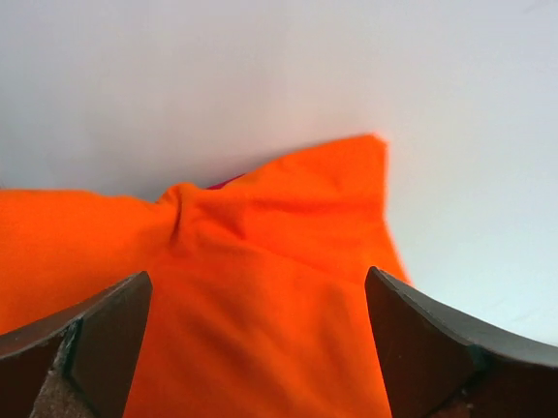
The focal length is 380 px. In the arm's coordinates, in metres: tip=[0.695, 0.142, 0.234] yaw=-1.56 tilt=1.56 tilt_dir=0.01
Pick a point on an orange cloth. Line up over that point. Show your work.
Orange cloth: pixel (259, 372)
Where the gripper would land: (243, 305)
Gap right in the picture ~ 0.009 m
Gap up in the picture ~ -0.027 m
Picture right, in the arm's axes = (cos(yaw), sin(yaw)) = (cos(-1.56), sin(-1.56)) = (0.011, -1.000)
Picture up, in the arm's axes = (-sin(yaw), cos(yaw)) = (1.000, 0.011)
Move = gap right * picture right + gap up * picture up = 0.009 * (0.011, -1.000) + (-0.027) * (1.000, 0.011) = (-0.027, -0.009) m
New position = tip + move = (0.695, 0.142) + (-0.027, -0.009) = (0.668, 0.133) m
Length of the move = sqrt((-0.027)**2 + (-0.009)**2) = 0.028 m
Lined up already (within 0.02 m)? 0.028 >= 0.02, so no
